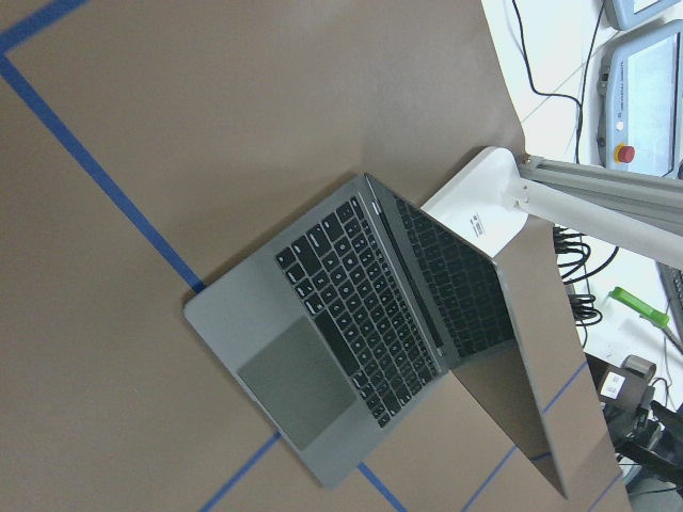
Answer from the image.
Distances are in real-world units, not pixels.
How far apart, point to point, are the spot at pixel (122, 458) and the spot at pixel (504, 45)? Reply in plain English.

Looks like 680 millimetres.

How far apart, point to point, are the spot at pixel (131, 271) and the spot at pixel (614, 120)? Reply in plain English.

Looks like 807 millimetres.

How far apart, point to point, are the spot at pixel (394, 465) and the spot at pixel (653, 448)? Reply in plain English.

Looks like 715 millimetres.

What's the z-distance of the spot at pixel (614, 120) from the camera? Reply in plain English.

It's about 837 millimetres away.

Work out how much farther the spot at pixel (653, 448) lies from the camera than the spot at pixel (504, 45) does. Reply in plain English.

349 millimetres behind.

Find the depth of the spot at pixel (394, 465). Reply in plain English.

I'd say 649 millimetres.

